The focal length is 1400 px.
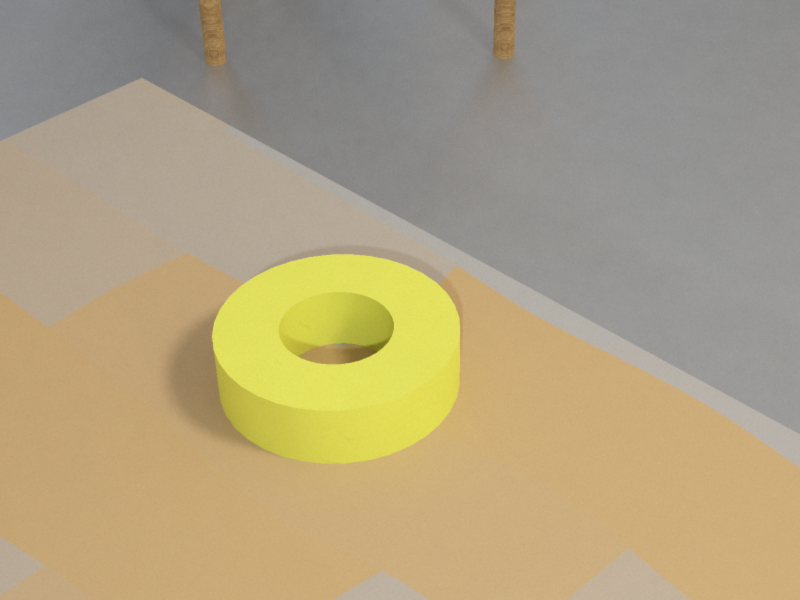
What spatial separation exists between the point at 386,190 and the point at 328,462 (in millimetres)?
1232

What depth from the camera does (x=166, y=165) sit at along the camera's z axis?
489mm

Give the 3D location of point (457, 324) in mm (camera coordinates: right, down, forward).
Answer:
(16, 7, 386)

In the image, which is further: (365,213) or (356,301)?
(365,213)

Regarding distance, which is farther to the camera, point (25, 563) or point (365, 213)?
point (365, 213)

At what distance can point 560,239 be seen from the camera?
1.509m

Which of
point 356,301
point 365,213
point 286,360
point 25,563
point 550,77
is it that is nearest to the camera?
point 25,563

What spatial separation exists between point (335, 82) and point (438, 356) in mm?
1450

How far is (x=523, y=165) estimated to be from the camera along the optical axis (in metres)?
1.627

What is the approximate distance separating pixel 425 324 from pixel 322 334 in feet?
0.119

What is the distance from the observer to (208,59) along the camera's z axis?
1.830m

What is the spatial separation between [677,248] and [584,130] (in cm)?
25.7

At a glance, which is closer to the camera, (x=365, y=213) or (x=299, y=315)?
(x=299, y=315)

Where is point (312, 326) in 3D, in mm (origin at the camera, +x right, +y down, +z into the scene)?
(-25, 8, 404)

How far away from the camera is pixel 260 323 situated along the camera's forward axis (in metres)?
0.388

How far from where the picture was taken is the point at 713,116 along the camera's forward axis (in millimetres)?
1707

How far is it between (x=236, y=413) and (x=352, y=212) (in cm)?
10.9

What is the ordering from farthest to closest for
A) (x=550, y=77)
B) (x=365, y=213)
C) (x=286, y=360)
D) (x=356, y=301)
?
(x=550, y=77) → (x=365, y=213) → (x=356, y=301) → (x=286, y=360)

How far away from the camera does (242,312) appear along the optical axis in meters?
0.392

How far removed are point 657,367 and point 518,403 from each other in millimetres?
43

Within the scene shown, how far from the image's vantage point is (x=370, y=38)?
188.6 cm

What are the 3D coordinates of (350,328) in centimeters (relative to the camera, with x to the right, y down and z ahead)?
(-1.4, 0.8, 40.7)

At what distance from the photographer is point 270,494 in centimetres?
36.2
